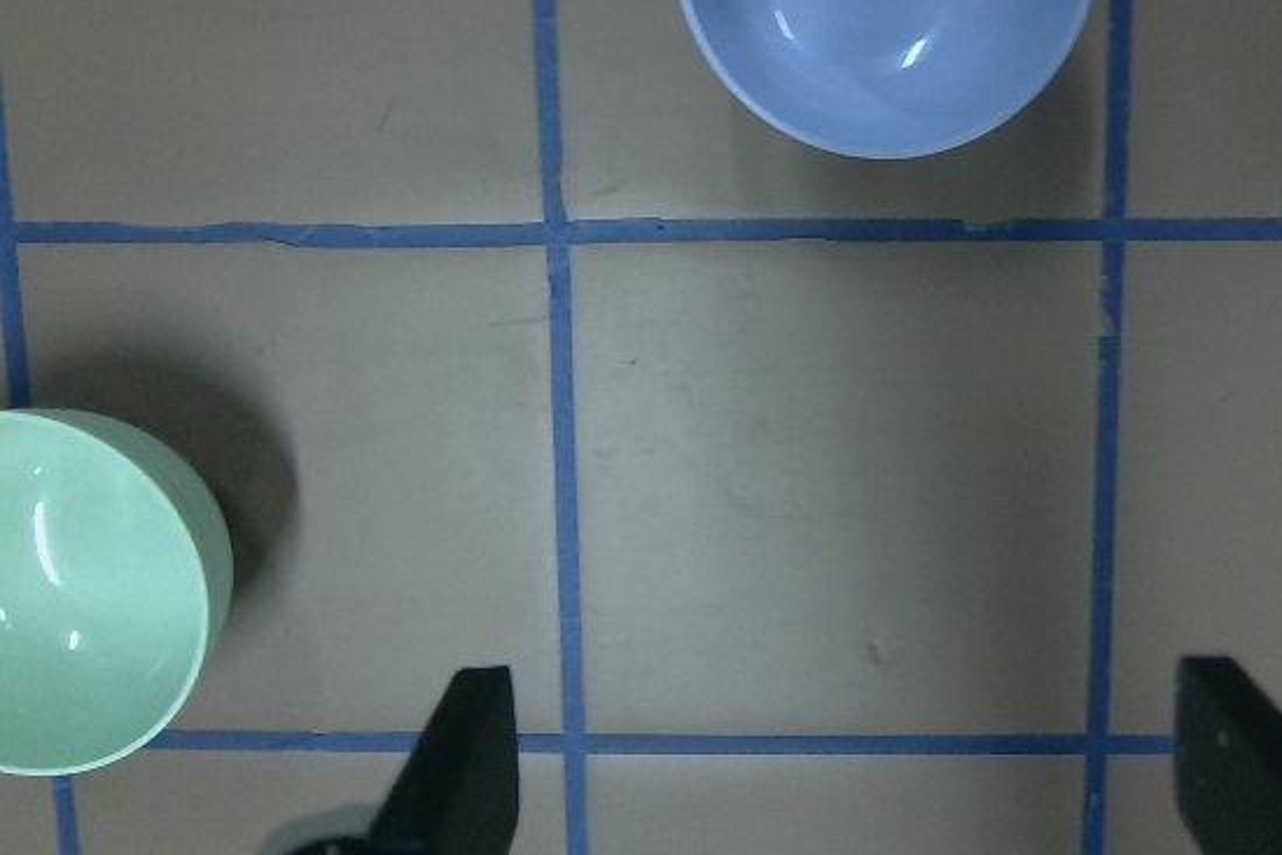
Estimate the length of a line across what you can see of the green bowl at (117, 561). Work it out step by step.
Actual size ≈ 13.5 cm
Opposite edges: (115, 421), (115, 758)
Size in pixels = 758 − 421 = 337 px
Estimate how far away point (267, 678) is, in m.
0.50
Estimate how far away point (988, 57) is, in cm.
42.3
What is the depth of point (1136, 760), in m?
0.50
